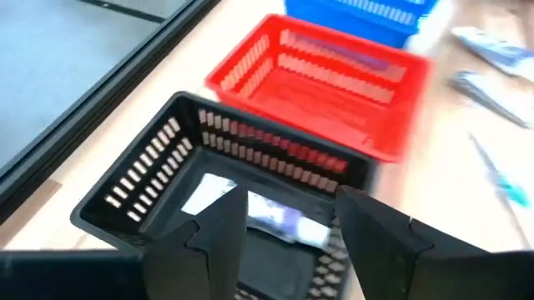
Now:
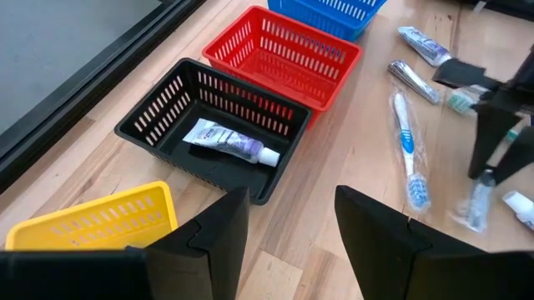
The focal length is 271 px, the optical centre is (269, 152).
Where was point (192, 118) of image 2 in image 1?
[195, 174]
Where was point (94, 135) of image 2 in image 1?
[58, 208]
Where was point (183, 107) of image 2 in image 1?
[182, 158]
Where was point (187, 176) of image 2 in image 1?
hidden
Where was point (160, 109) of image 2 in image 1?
[147, 169]
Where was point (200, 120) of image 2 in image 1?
[206, 176]
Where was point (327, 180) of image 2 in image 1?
hidden
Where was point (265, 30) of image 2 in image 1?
[286, 44]
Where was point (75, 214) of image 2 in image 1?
out of view
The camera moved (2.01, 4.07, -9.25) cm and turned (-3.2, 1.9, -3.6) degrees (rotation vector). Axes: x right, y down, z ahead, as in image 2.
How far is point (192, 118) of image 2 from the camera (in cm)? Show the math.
Match in image 1: (195, 174)
Lens distortion: small
Without the rotation = (195, 174) rotated by (3.2, -1.9, 3.6) degrees = (185, 154)
Shift in y = 154 − 118 = 36 px
Pixels from centre = 154 − 152 = 2 px
Depth = (focal length × move down − pixels from centre × move ahead) / shift = (271 × 4.07 − 2 × (-9.25)) / 36 = (1102.97 − (-18.5)) / 36 = 1121.47 / 36 = 31.2 cm
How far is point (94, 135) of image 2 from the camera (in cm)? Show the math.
Match in image 1: (58, 208)
Lens distortion: small
Without the rotation = (58, 208) rotated by (3.2, -1.9, 3.6) degrees = (42, 180)
Shift in x = 42 − 94 = -52 px
Pixels from centre = 42 − 269 = -227 px
Depth = (focal length × move right − pixels from centre × move ahead) / shift = (271 × 2.01 − (-227) × (-9.25)) / (-52) = (544.71 − 2099.75) / (-52) = -1555.04 / (-52) = 29.9 cm
